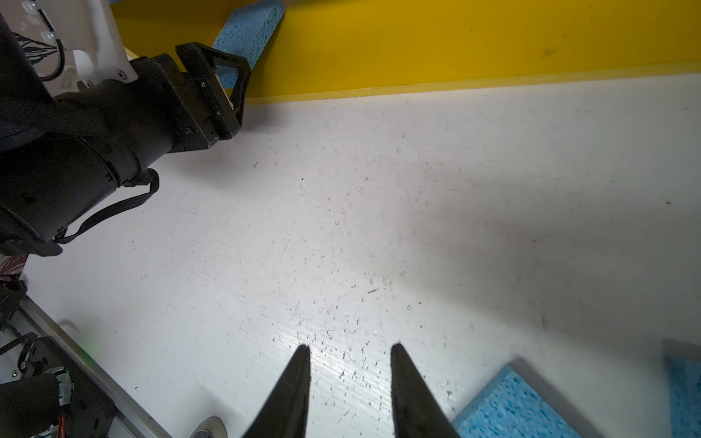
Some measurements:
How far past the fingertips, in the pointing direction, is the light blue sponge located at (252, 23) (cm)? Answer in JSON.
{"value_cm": 29.6}

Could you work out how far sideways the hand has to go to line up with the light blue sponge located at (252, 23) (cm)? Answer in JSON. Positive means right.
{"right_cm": -11.2}

